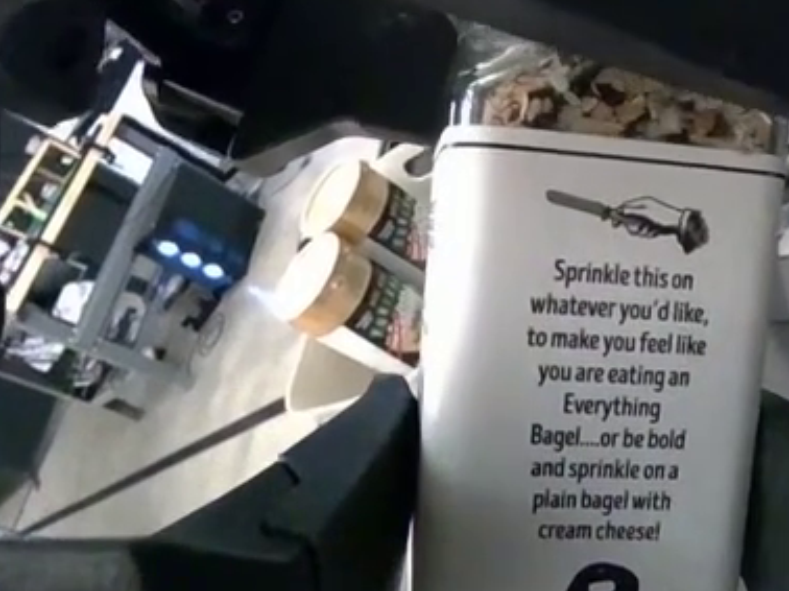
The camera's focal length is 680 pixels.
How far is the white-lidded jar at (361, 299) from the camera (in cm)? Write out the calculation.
Physical span ≈ 5.5 cm
Edges: (332, 345), (383, 266)
Span in the image = √((383 - 332)² + (345 - 266)²) = 94 px
Distance = focal length · physical span / span in the image = 680 · 5.5 / 94 = 39.8 cm
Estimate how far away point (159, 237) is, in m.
3.319
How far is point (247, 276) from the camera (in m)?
3.471
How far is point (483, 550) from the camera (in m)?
0.082
